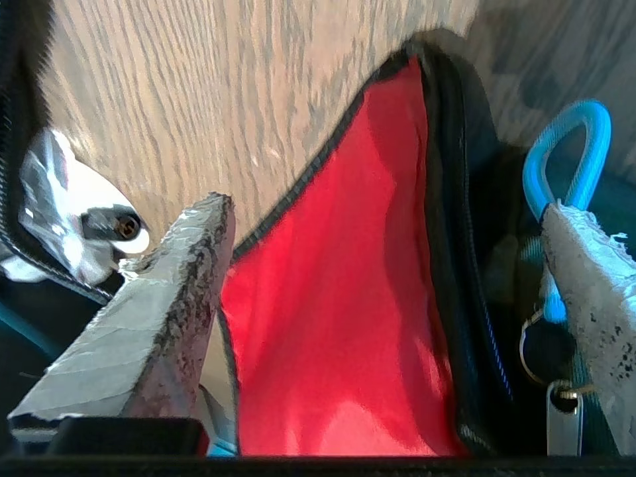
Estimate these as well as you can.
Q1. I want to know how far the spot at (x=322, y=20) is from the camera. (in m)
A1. roughly 0.211 m

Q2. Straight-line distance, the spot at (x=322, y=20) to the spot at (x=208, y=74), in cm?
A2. roughly 8.6 cm

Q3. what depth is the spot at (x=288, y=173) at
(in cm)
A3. roughly 29.2 cm

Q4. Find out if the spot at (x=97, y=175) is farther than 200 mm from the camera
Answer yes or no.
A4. yes

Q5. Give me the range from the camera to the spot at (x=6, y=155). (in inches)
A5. roughly 14.0 in

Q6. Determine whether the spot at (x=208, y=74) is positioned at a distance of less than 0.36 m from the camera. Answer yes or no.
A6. yes

